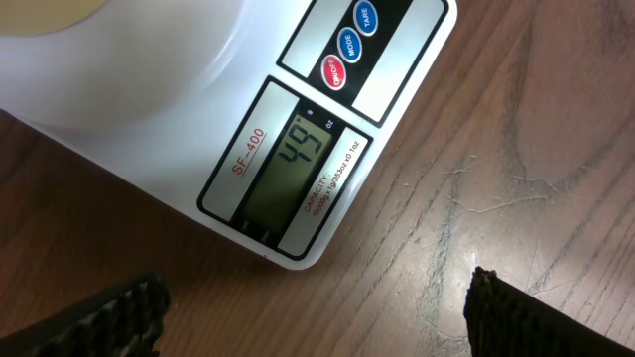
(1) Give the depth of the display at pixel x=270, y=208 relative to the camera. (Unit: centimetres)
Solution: around 14.9 cm
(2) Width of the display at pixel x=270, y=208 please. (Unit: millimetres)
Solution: around 20 mm
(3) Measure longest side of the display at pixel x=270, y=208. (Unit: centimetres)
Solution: around 5.3 cm
